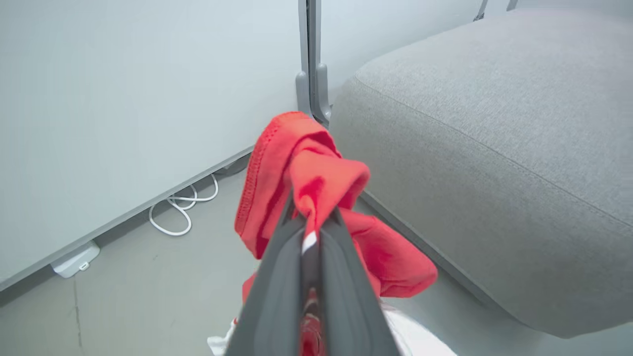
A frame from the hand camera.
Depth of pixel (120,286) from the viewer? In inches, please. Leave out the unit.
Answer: 20.9
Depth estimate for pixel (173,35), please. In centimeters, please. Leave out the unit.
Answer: 44.7
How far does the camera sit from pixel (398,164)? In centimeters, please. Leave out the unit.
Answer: 42.3
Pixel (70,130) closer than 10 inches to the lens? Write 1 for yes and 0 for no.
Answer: 0
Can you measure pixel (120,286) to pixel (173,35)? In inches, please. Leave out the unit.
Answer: 21.8
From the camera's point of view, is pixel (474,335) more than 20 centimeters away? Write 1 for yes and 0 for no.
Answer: 1
